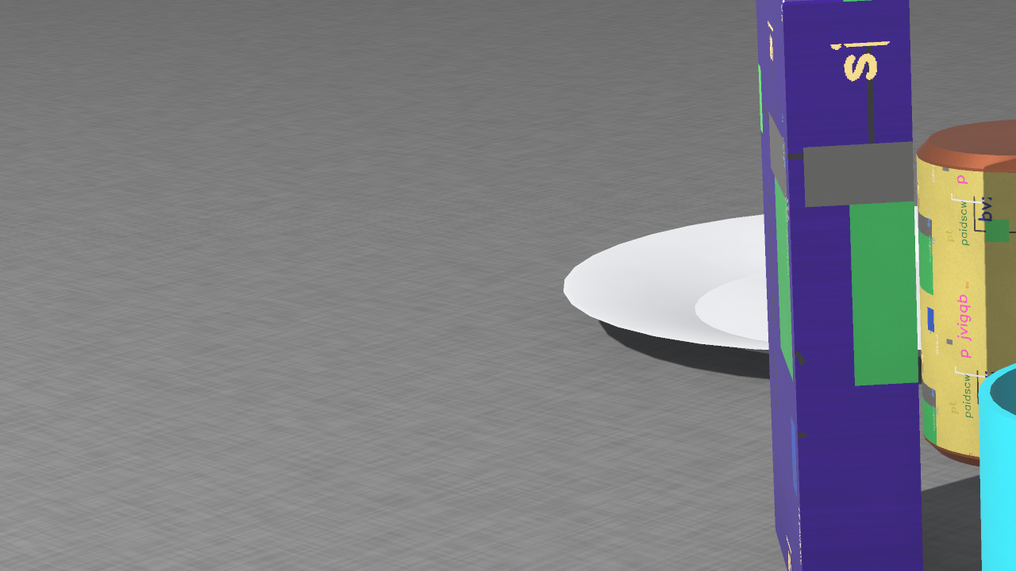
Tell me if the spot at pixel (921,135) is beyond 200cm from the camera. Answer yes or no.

No

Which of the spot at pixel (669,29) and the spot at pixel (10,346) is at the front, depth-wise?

The spot at pixel (10,346)

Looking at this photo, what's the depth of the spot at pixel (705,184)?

About 151cm

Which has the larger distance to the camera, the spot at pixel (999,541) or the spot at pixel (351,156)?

The spot at pixel (351,156)

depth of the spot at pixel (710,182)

About 151cm

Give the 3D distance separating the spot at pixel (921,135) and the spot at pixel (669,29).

About 45cm

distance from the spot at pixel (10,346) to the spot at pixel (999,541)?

About 59cm

